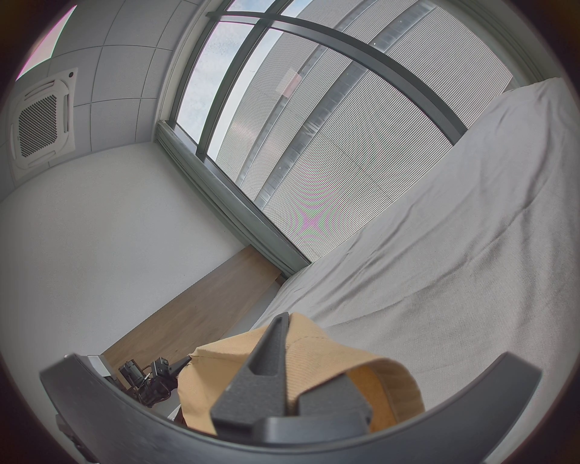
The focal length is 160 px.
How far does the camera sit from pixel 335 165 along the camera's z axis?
38.39 inches

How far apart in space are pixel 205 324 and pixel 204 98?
2.116m

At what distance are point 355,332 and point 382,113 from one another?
1106 mm

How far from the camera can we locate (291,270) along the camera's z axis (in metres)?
1.330

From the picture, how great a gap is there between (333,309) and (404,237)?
30.4 centimetres

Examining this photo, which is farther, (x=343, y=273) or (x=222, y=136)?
(x=222, y=136)

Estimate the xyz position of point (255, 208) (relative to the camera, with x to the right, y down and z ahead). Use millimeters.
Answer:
(-323, -225, 1431)

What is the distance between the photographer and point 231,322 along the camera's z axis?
92.0cm

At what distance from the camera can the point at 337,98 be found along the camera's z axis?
788mm

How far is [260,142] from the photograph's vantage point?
116.7cm

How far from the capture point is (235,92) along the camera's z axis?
3.523 ft

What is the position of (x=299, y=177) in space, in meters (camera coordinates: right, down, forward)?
(0.071, -0.408, 1.132)

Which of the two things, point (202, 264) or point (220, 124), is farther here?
point (220, 124)

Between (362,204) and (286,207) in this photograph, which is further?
(286,207)

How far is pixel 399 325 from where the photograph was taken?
205 mm

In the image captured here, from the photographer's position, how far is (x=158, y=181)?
4.339ft

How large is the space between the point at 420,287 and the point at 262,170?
1301mm

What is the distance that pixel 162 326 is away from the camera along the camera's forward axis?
0.671 metres

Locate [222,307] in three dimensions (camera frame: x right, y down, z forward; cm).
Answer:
(-45.7, 50.9, 95.8)

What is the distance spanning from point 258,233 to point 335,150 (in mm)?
861

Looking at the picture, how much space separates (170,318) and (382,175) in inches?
62.12

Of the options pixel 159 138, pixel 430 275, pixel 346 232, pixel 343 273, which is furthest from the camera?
pixel 159 138

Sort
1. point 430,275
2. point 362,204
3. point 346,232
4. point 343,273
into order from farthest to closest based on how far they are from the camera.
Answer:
point 346,232
point 362,204
point 343,273
point 430,275
